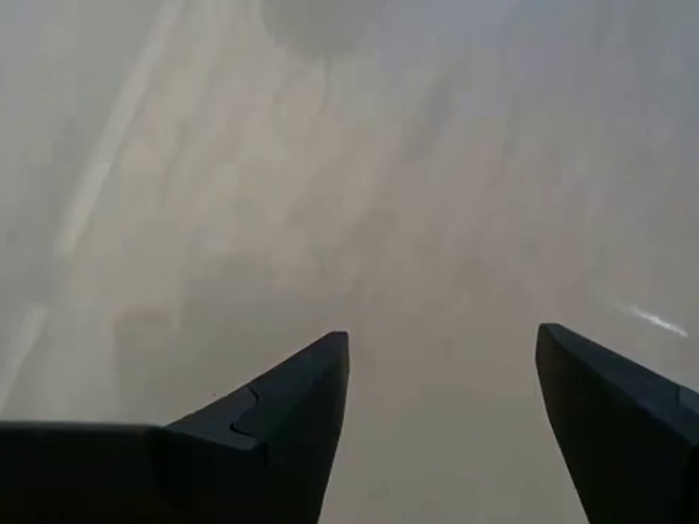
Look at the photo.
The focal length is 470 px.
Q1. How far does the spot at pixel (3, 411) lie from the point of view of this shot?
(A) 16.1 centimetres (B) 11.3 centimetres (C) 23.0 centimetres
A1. (A)

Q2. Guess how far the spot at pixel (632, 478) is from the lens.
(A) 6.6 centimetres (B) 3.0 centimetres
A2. (A)

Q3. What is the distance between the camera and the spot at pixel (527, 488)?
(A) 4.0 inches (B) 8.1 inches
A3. (B)

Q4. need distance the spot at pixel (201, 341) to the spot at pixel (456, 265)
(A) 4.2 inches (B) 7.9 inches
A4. (A)

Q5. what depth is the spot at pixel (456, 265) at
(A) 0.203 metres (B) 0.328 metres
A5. (A)

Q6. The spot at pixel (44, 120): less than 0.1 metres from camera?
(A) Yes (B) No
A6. (B)

